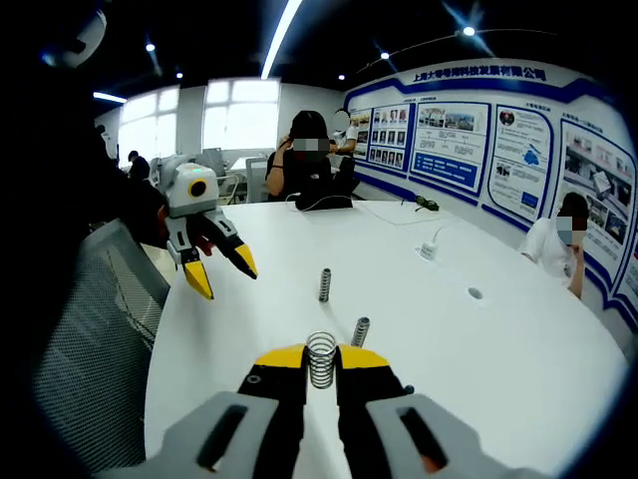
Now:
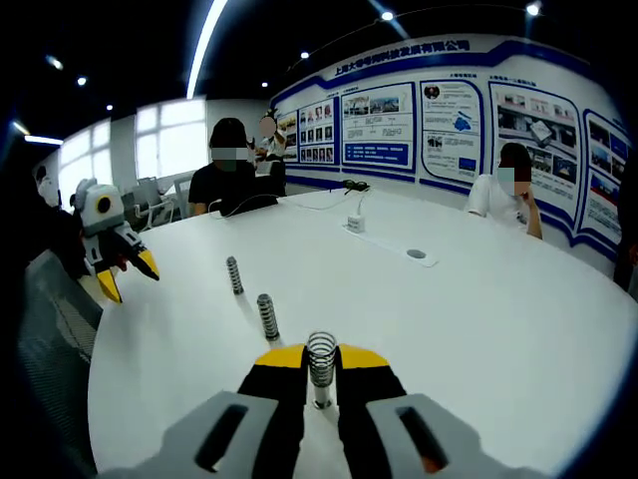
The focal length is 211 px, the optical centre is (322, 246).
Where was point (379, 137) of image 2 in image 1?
[450, 153]
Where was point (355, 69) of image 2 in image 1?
[434, 79]
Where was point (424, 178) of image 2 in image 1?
[486, 204]
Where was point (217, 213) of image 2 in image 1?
[293, 204]
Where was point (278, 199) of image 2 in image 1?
[353, 202]
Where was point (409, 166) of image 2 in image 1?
[474, 189]
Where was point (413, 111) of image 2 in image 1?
[486, 134]
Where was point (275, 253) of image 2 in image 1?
[355, 265]
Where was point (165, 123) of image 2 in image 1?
[237, 98]
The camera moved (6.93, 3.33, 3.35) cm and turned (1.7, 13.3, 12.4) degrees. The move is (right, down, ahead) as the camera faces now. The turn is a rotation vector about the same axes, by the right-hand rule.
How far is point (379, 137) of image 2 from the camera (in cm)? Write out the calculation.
In image 1: (450, 153)
Lens distortion: too large to triangulate
Depth by eye ≈ 222.5 cm
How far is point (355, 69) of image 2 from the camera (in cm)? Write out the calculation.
In image 1: (434, 79)
Lens distortion: too large to triangulate
Depth by eye ≈ 208.3 cm
